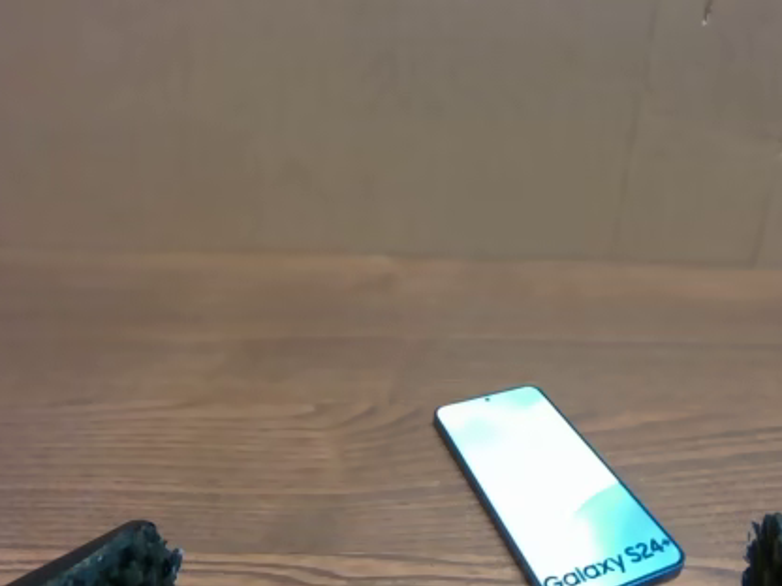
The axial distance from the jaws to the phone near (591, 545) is 15.0 centimeters.
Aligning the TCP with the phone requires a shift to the right.
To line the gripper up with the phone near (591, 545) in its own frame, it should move 6.1 centimeters right and 14.7 centimeters down.
